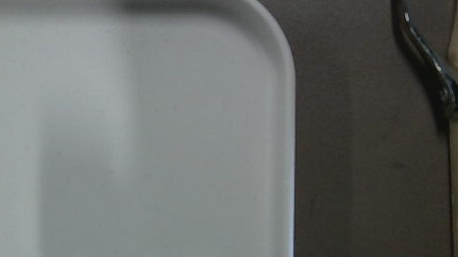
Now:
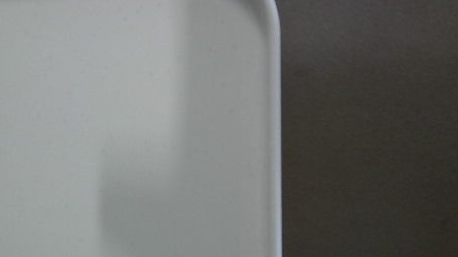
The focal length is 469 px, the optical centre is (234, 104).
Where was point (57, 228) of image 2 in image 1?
out of view
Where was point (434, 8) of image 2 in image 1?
out of view
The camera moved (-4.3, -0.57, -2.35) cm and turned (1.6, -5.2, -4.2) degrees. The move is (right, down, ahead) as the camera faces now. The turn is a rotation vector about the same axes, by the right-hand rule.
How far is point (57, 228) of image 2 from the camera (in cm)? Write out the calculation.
In image 1: out of view, so can't triangulate
Depth by eye ≈ 20.5 cm
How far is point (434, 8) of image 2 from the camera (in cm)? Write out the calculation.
In image 1: out of view, so can't triangulate
Depth by eye ≈ 19.1 cm
